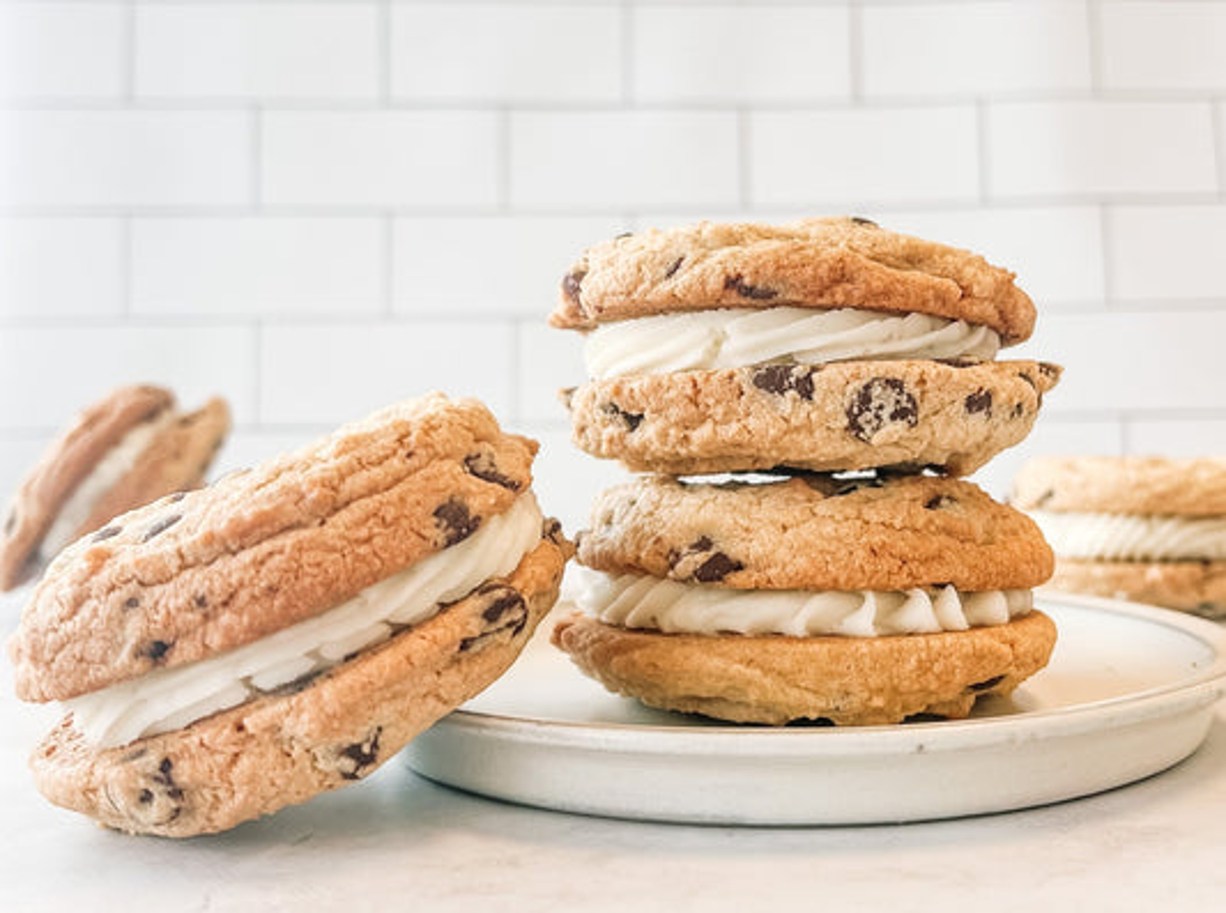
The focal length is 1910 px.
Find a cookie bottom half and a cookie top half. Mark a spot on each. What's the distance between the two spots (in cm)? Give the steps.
Cookie bottom half: pixel (302, 720), depth ≈ 28.0 cm
Cookie top half: pixel (267, 546), depth ≈ 28.0 cm
Gap across the image ≈ 2.6 cm
Depth gap = 28.0 - 28.0 = 0.0 cm
Straight-line distance = √(gap across the image² + depth gap²) = √(2.6² + 0.0²) = 2.6 cm
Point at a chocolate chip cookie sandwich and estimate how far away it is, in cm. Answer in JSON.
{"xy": [286, 622], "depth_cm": 27.9}
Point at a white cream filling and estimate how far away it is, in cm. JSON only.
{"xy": [309, 635], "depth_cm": 28.4}
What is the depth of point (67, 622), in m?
0.28
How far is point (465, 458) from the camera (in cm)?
30.5
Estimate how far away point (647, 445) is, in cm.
32.8
